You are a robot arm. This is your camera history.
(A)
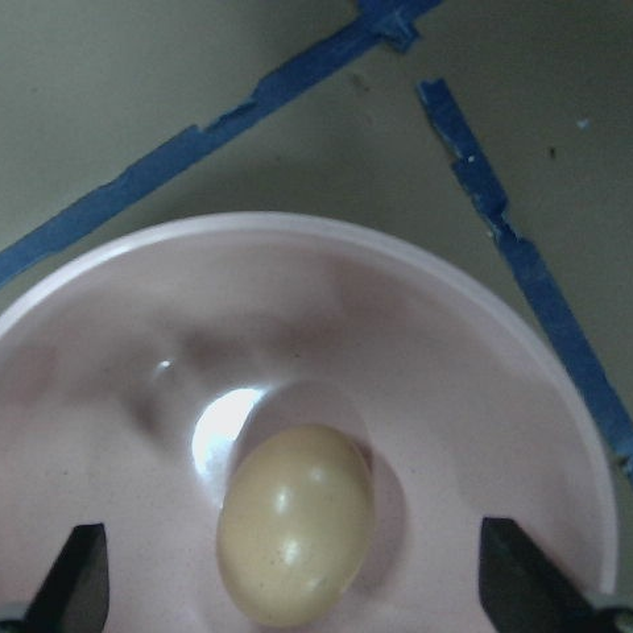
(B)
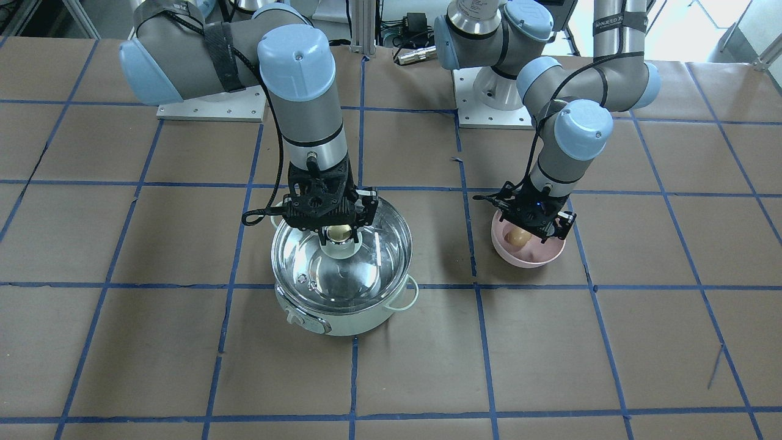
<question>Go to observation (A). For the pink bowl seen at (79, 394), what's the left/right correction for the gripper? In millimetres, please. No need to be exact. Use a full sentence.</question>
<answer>The lateral offset of the pink bowl seen at (79, 394) from the gripper fingertips is 58 mm to the left.</answer>
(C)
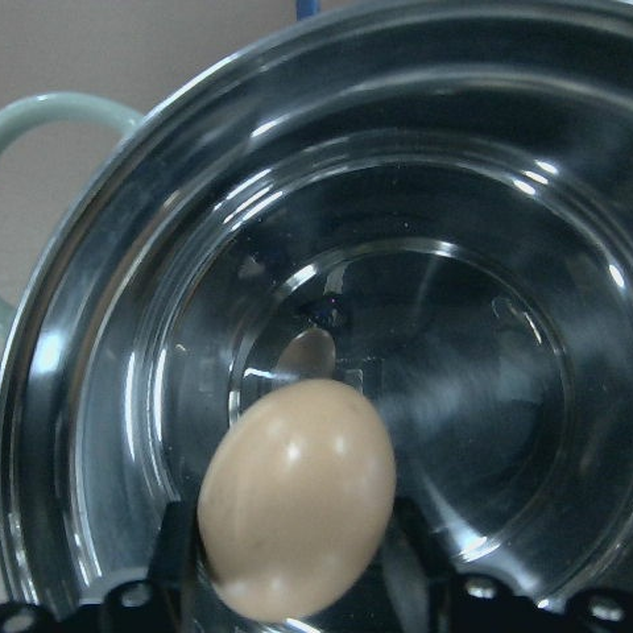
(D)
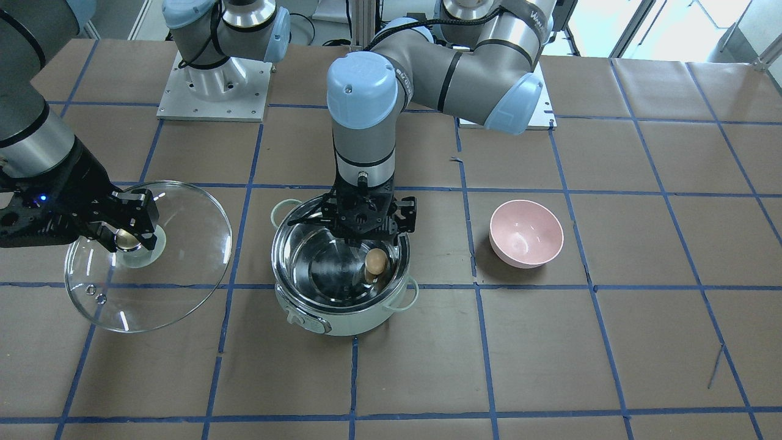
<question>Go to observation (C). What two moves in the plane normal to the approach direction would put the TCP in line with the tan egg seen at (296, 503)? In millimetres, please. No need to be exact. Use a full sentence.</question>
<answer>For a straight-on approach to the tan egg seen at (296, 503), shift the end effector 1 mm to the right and 15 mm up.</answer>
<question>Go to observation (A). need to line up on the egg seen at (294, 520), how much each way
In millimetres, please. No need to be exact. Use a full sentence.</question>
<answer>Before approaching the egg seen at (294, 520), the arm must first move 2 mm to the right and 6 mm up.</answer>
